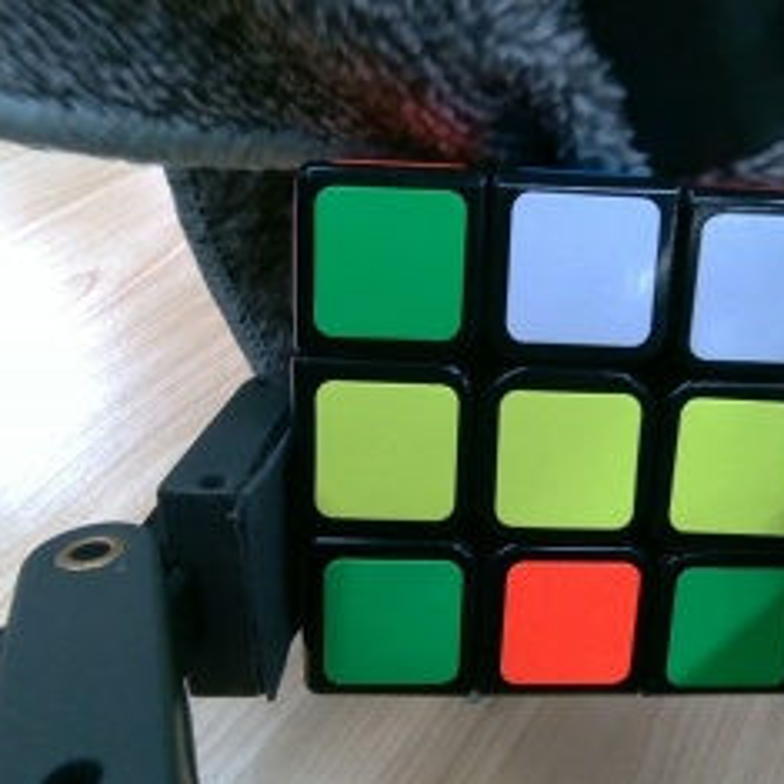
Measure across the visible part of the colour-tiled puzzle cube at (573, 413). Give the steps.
Actual size ≈ 6.0 cm
Edges: (567, 690), (579, 176)
Apparent size = √((579 − 567)² + (690 − 176)²) = 514 px
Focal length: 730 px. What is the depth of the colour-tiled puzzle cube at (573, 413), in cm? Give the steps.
Depth = focal length × actual size ÷ apparent size = 730 × 6.0 ÷ 514 = 8.5 cm
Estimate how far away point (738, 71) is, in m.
0.070
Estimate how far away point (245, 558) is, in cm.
7.2
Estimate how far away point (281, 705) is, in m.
0.152
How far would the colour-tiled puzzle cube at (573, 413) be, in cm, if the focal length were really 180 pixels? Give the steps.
Depth = focal length × actual size ÷ apparent size = 180 × 6.0 ÷ 514 = 2.1 cm
